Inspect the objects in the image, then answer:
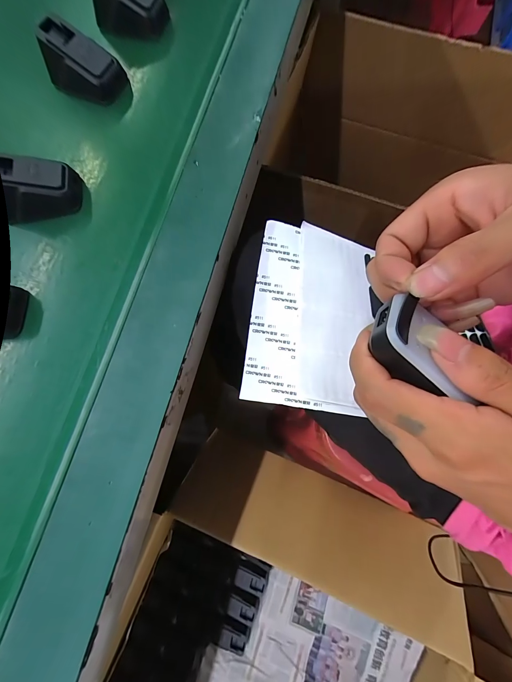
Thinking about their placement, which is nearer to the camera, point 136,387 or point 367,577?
point 136,387

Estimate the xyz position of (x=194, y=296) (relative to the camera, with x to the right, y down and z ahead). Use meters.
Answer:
(-0.048, -0.035, 0.230)

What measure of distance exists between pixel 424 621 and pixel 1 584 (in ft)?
1.712

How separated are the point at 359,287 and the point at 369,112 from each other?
604 mm

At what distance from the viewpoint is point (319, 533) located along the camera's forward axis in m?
0.482

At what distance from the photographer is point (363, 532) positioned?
0.480 m

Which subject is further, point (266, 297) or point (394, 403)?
point (266, 297)

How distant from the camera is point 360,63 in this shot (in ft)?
1.826

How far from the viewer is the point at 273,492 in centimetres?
53.0

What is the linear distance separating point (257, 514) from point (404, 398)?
458 millimetres

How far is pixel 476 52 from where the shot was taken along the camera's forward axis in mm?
491

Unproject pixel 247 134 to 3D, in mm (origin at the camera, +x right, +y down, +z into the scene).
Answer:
(-8, -186, 264)

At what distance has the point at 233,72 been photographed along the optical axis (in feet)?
0.934

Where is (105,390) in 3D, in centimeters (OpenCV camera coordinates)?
(-10.8, 3.6, 21.1)

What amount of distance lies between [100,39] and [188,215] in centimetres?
25.4

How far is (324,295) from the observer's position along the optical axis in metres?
0.265

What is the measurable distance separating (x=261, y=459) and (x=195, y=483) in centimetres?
13.4

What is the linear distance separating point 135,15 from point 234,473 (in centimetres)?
63.8

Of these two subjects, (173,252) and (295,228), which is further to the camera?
(295,228)

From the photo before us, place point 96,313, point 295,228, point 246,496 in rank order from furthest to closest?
point 246,496
point 295,228
point 96,313

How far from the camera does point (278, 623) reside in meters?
0.534

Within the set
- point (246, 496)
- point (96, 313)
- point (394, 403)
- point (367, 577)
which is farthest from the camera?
point (246, 496)

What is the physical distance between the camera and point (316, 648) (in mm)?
522
